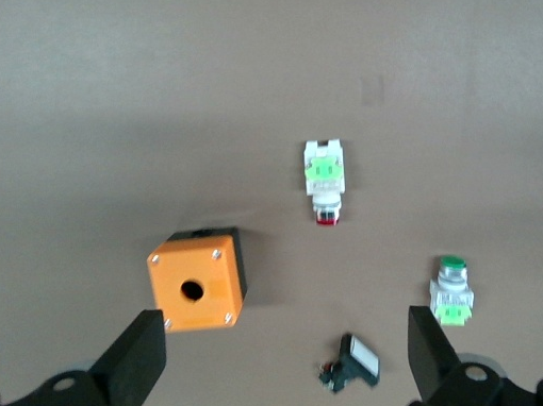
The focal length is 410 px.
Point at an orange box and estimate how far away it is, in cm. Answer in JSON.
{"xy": [197, 274], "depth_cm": 37.4}
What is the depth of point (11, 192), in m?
0.428
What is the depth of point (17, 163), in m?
0.422
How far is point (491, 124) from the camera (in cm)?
40.9
